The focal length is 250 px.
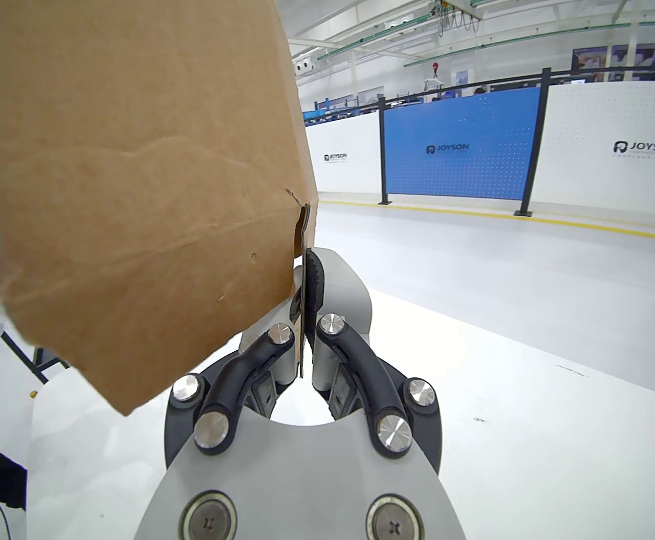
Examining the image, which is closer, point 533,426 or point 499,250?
point 533,426

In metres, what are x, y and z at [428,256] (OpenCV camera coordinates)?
(0.895, -0.055, 1.836)

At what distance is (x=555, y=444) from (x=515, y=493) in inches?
2.85

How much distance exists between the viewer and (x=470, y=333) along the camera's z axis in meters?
0.365

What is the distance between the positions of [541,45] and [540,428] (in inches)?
262.36

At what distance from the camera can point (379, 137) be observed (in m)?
2.694

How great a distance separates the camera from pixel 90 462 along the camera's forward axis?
296mm

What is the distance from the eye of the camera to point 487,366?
315mm

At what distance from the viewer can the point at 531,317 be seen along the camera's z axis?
1179 mm

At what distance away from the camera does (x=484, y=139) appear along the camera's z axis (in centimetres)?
214.5

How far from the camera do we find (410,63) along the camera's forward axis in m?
4.775

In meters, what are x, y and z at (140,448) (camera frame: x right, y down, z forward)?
(-0.208, 0.231, 0.304)

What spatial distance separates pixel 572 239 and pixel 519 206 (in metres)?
0.681

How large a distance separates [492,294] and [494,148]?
62.28 inches

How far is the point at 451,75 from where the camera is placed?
4.635m

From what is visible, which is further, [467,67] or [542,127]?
[467,67]

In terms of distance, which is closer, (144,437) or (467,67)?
(144,437)
